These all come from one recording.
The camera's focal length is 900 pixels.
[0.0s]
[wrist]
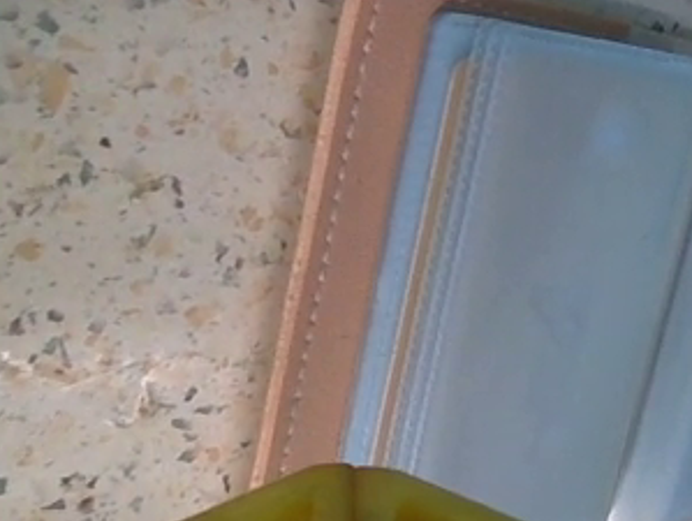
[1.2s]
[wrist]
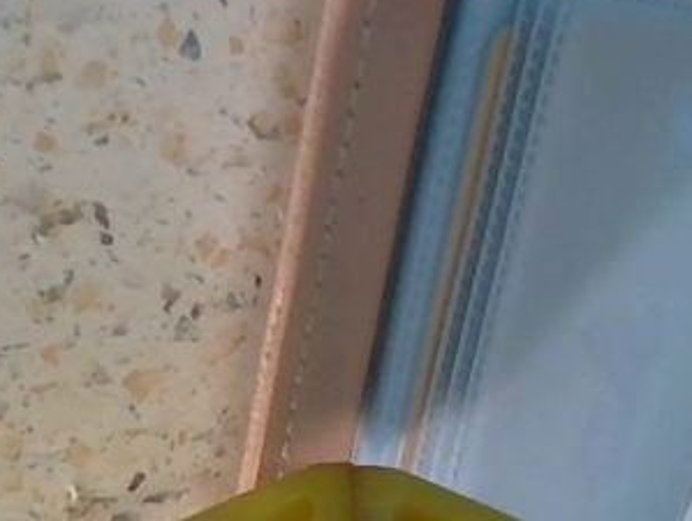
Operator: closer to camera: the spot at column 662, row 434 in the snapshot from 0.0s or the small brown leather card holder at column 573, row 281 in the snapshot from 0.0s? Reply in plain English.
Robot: Between the small brown leather card holder at column 573, row 281 in the snapshot from 0.0s and the spot at column 662, row 434 in the snapshot from 0.0s, the nearer to the camera turns out to be the small brown leather card holder at column 573, row 281 in the snapshot from 0.0s.
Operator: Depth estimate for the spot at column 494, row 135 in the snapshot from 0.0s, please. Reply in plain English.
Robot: The spot at column 494, row 135 in the snapshot from 0.0s has a depth from the camera of 12.6 centimeters.
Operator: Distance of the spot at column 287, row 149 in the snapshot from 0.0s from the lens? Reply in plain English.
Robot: Seen from the camera, the spot at column 287, row 149 in the snapshot from 0.0s lies at a depth of 12.4 centimeters.
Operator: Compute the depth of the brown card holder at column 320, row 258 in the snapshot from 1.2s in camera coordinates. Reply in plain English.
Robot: Looking through the camera, the brown card holder at column 320, row 258 in the snapshot from 1.2s is about 9.1 centimeters away.
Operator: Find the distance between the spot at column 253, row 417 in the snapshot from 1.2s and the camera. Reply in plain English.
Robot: The distance between the lens and the spot at column 253, row 417 in the snapshot from 1.2s is 9.7 centimeters.
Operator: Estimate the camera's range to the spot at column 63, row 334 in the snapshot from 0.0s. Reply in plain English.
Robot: The camera sees the spot at column 63, row 334 in the snapshot from 0.0s at a depth of 11.4 centimeters.
